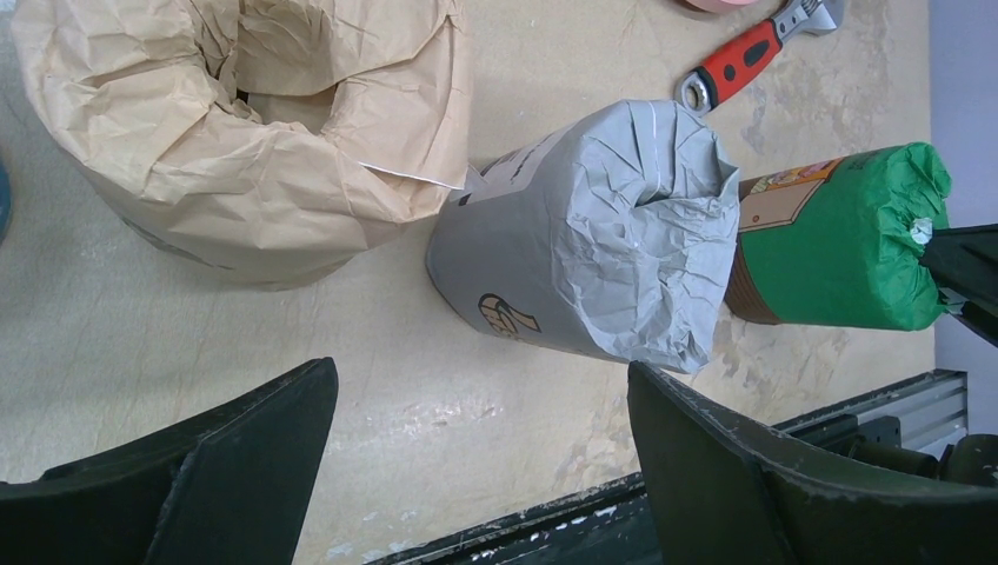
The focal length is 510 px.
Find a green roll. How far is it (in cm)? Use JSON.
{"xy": [843, 214], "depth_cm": 30.4}
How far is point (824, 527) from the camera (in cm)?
5.8
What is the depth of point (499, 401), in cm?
29.9
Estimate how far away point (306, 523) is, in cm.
24.4
